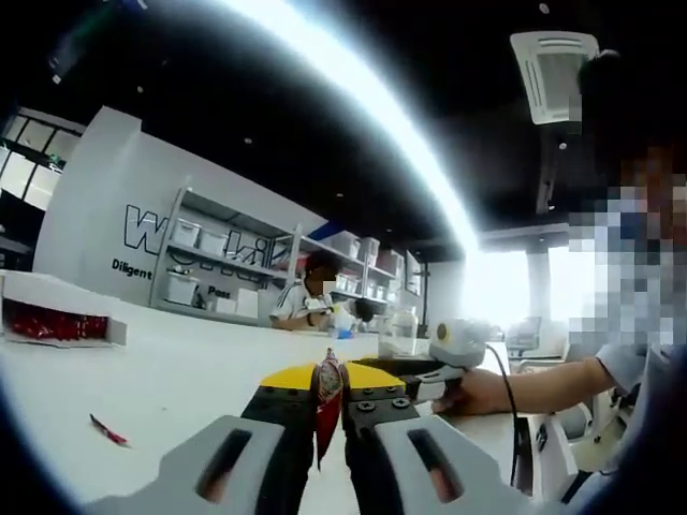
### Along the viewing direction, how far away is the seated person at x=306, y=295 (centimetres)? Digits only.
156.1

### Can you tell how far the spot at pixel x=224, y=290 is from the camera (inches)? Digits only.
103.7

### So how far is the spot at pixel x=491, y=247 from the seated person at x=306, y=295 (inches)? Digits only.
197.0

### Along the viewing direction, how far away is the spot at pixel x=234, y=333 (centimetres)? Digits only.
81.9

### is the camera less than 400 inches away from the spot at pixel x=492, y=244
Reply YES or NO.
YES

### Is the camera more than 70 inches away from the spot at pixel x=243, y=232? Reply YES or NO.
YES

